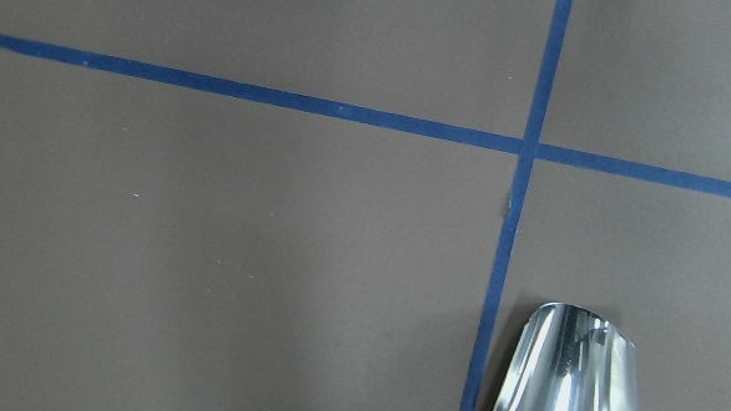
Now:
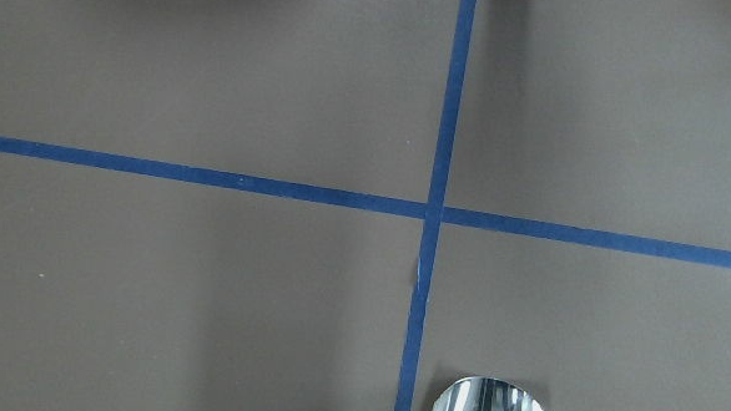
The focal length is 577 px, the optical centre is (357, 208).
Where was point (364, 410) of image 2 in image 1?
[451, 330]
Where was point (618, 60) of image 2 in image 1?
[720, 5]
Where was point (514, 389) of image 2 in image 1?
[595, 314]
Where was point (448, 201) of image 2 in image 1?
[543, 138]
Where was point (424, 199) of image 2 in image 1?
[520, 135]
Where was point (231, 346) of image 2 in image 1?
[326, 269]
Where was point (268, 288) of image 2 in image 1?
[364, 215]
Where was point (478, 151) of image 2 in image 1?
[576, 90]
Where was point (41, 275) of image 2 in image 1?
[137, 195]
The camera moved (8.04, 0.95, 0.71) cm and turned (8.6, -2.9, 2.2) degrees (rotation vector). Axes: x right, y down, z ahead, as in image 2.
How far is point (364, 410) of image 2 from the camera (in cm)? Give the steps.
Match in image 1: (451, 330)
Lens distortion: small
Corrected for the turn = (451, 330) rotated by (-8.6, 2.9, -2.2) degrees = (493, 421)
Disparity in x = 493 - 364 = 129 px
Pixels from centre = 493 - 357 = 136 px
Depth = (focal length × move right - pixels from centre × move ahead) / disparity = (577 × 8.04 - 136 × 0.71) / 129 = (4639.08 - 96.56) / 129 = 4542.52 / 129 = 35.2 cm
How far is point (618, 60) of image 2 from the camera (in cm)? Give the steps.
Match in image 1: (720, 5)
Lens distortion: small
Corrected for the turn = (720, 5) rotated by (-8.6, 2.9, -2.2) degrees = (739, 79)
Disparity in x = 739 - 618 = 121 px
Pixels from centre = 739 - 357 = 382 px
Depth = (focal length × move right - pixels from centre × move ahead) / disparity = (577 × 8.04 - 382 × 0.71) / 121 = (4639.08 - 271.22) / 121 = 4367.86 / 121 = 36.1 cm
